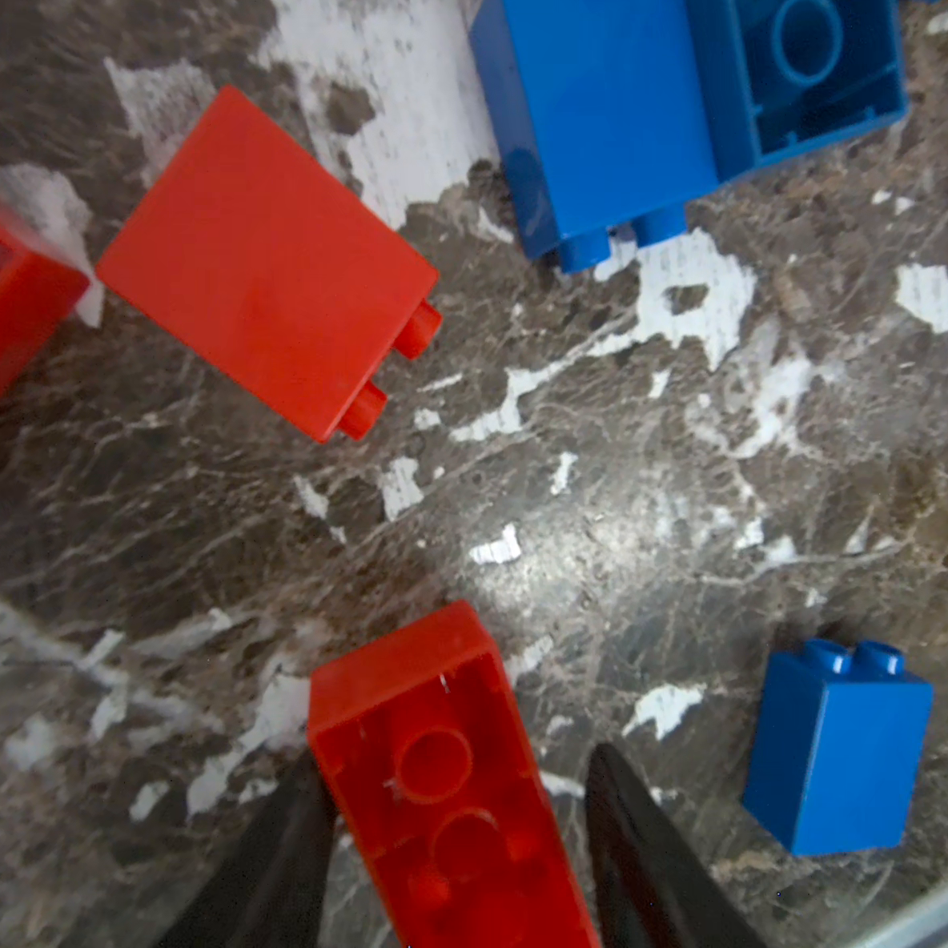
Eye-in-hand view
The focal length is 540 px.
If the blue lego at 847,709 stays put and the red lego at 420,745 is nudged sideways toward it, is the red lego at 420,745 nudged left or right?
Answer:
right
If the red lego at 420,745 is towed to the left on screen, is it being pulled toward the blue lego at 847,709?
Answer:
no
